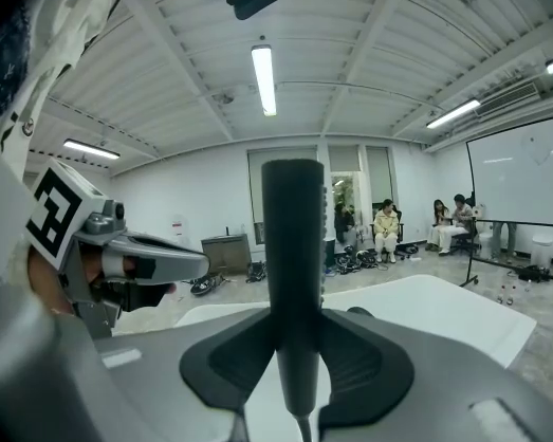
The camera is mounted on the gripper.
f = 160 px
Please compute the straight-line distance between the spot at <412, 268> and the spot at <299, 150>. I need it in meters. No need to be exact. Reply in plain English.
Straight line: 3.1 metres.
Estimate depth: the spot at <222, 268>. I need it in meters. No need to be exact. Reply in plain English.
2.8 metres, roughly.
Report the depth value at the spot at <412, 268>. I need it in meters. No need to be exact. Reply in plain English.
Depth: 1.9 metres.
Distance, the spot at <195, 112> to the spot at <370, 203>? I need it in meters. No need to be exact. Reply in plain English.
Looks like 3.8 metres.
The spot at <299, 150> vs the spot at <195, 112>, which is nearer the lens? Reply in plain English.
Looks like the spot at <195, 112>.
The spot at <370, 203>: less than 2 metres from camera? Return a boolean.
false
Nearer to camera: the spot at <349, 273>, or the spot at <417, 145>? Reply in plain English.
Pretty sure it's the spot at <349, 273>.
